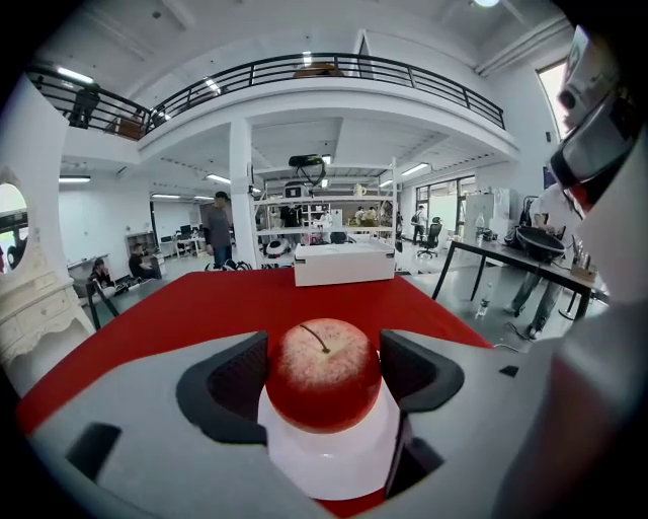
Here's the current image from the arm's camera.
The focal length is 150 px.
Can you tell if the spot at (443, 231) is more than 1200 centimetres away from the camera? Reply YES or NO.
NO.
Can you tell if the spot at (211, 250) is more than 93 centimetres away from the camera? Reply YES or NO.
YES.
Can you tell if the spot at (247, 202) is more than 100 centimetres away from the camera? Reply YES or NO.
YES.
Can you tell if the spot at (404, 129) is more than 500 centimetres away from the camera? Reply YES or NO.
NO.
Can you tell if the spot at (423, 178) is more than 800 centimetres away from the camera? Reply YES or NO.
NO.
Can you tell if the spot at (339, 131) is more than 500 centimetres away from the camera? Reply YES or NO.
NO.
